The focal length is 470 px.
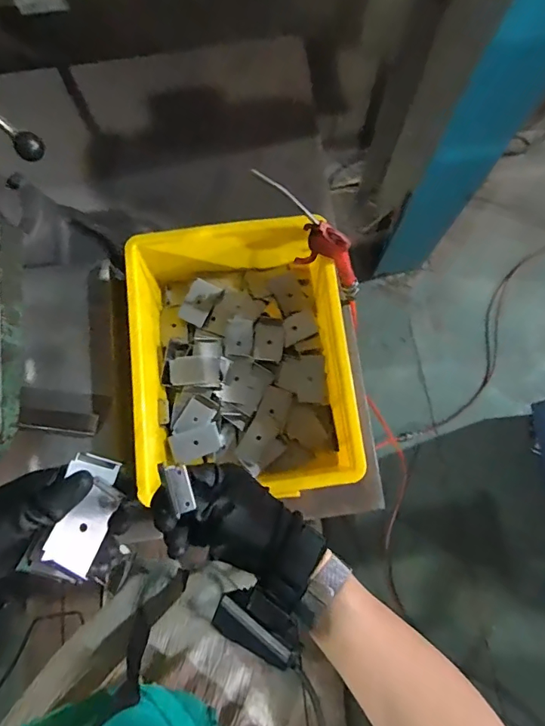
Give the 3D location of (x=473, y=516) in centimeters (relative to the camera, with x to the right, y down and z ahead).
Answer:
(55.2, 42.2, 127.7)

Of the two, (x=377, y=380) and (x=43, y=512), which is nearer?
(x=43, y=512)

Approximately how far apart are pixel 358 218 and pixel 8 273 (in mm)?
1247

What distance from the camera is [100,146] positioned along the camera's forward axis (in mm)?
767

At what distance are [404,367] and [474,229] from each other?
18.52 inches

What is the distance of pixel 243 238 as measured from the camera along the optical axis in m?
0.61

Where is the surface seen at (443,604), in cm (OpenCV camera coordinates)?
(46.0, 64.9, 125.2)

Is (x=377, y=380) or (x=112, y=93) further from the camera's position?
(x=377, y=380)

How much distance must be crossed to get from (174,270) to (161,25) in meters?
0.74

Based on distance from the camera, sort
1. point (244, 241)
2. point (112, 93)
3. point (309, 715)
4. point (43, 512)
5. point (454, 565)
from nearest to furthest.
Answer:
point (43, 512), point (244, 241), point (112, 93), point (309, 715), point (454, 565)

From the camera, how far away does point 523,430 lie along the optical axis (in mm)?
1335

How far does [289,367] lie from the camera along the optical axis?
0.64 m

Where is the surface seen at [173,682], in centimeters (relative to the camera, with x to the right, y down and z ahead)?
(-10.4, 33.4, 48.6)

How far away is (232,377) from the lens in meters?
0.63

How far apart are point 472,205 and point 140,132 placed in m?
1.01

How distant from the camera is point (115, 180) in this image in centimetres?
78.8

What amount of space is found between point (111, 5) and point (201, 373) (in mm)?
914

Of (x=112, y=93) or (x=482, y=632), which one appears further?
(x=482, y=632)

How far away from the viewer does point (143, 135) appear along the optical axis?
81.6cm

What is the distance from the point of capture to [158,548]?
1.21m

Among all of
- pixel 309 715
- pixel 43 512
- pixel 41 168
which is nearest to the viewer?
pixel 43 512

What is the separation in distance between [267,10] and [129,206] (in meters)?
0.67

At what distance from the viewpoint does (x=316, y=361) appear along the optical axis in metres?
0.64
